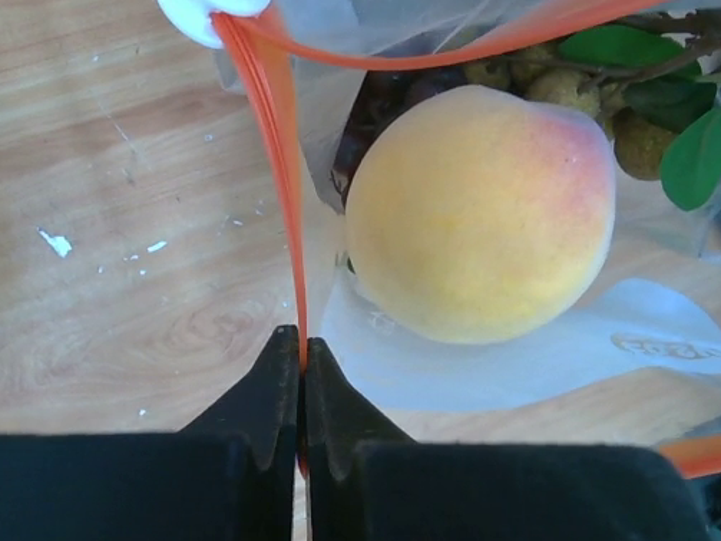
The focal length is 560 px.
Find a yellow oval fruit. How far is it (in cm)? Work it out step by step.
Pixel: (482, 201)
Endpoints: (351, 186), (607, 250)
Apparent span = √((607 - 351)² + (250 - 186)²) = 264 px
True span ≈ 7.7 cm
Distance from the camera = focal length × true span / apparent span = 560 × 7.7 / 264 = 16.3 cm
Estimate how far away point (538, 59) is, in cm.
20.2
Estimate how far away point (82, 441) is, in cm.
3.5
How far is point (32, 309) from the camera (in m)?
0.245
